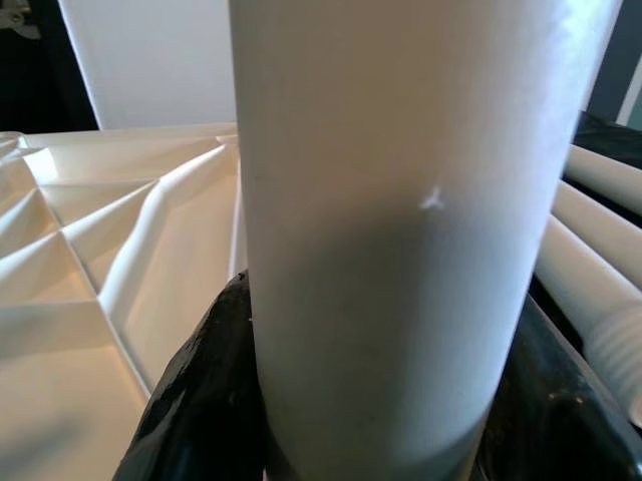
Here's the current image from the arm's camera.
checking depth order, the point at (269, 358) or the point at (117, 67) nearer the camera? point at (269, 358)
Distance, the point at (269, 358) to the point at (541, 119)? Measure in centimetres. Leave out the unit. 5
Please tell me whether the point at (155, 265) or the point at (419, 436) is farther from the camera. point at (155, 265)
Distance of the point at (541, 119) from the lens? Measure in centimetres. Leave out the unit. 5
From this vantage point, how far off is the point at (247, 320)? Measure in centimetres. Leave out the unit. 7
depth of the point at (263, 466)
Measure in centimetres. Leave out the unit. 6
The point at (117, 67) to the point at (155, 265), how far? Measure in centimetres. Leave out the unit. 42
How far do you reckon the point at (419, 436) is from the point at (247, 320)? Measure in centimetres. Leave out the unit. 3
